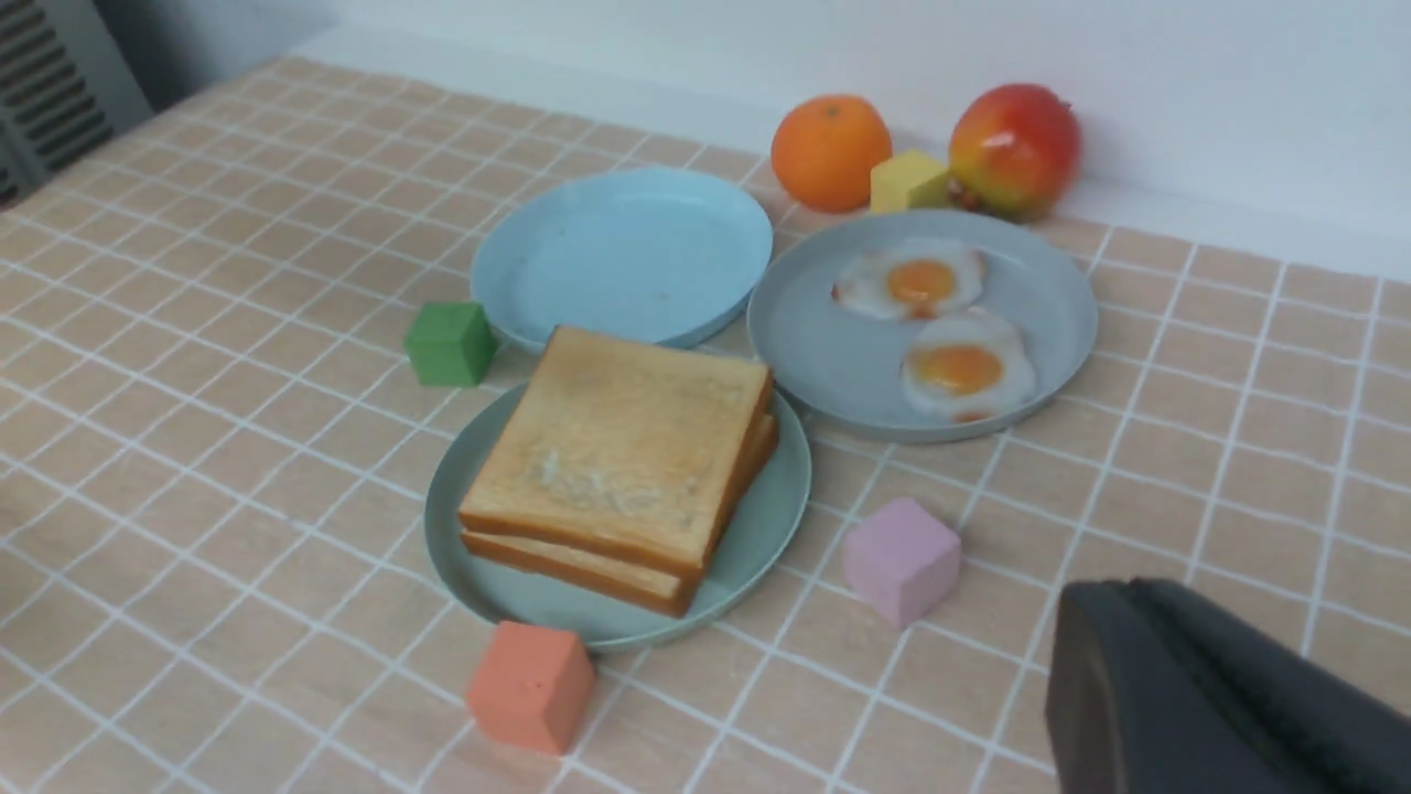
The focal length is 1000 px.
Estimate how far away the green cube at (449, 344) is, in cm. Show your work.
Real span ≈ 5.2 cm
Edges: (404, 344), (496, 344)
Span in the image = 496 - 404 = 92 px
Distance = focal length × real span / span in the image = 1000 × 5.2 / 92 = 56.5 cm
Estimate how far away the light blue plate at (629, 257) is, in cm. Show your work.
Real span ≈ 18.4 cm
Edges: (473, 266), (770, 253)
Span in the image = √((770 - 473)² + (266 - 253)²) = 297 px
Distance = focal length × real span / span in the image = 1000 × 18.4 / 297 = 62.0 cm
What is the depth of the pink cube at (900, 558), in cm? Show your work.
Real span ≈ 4.8 cm
Edges: (860, 524), (944, 596)
Span in the image = √((944 - 860)² + (596 - 524)²) = 111 px
Distance = focal length × real span / span in the image = 1000 × 4.8 / 111 = 43.2 cm
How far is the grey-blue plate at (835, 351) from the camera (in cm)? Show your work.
Real span ≈ 18.6 cm
Edges: (747, 326), (1097, 326)
Span in the image = 1097 - 747 = 350 px
Distance = focal length × real span / span in the image = 1000 × 18.6 / 350 = 53.1 cm
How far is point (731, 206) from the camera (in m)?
0.645
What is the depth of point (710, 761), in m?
0.394
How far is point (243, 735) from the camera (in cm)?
42.4
